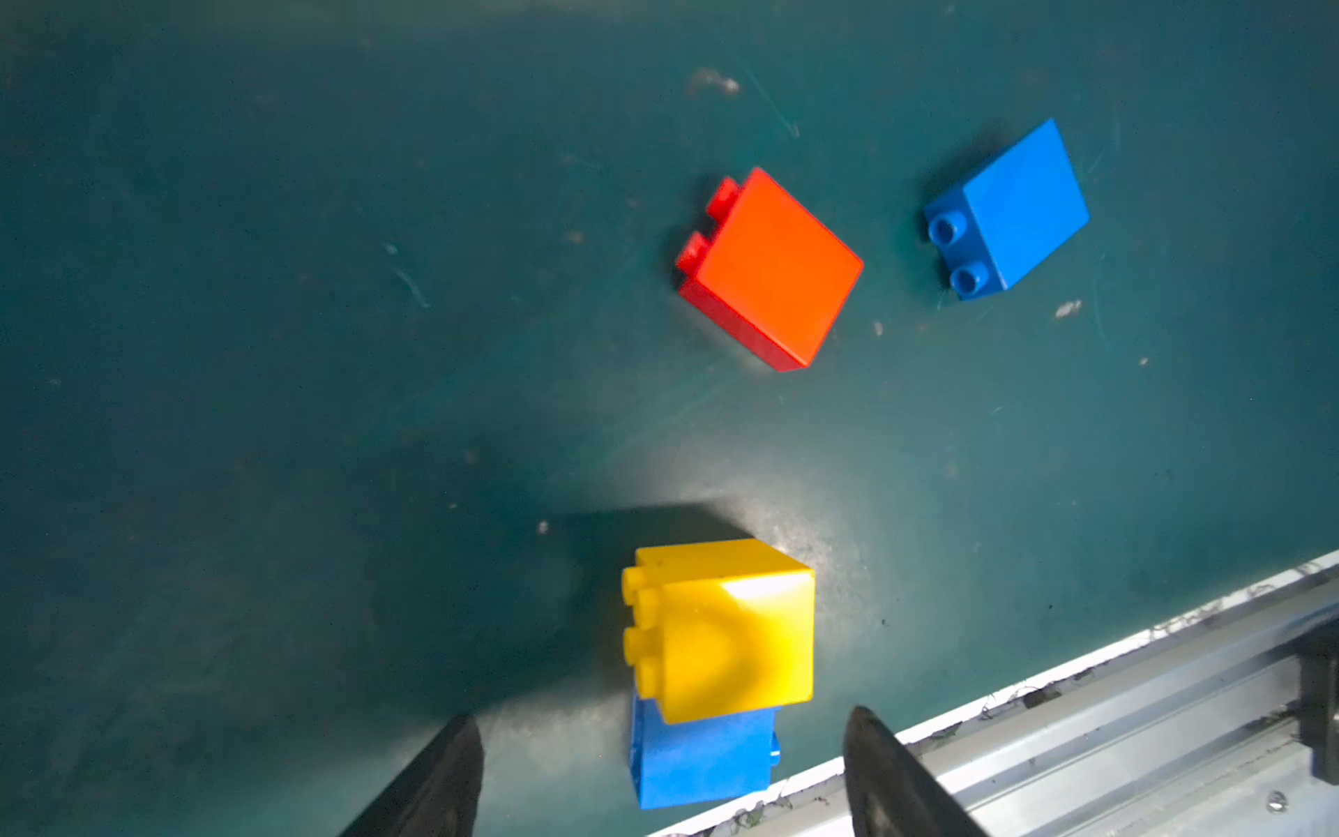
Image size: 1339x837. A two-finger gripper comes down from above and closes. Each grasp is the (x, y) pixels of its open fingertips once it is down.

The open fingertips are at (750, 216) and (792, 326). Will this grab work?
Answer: No

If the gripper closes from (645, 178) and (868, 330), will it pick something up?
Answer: Yes

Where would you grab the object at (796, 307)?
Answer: [[706, 364], [805, 190]]

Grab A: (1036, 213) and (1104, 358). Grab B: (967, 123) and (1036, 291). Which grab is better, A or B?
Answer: B

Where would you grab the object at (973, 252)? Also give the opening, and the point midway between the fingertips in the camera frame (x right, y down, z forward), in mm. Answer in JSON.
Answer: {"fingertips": [[954, 133], [1022, 301]], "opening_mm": 55, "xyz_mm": [104, -68, 148]}

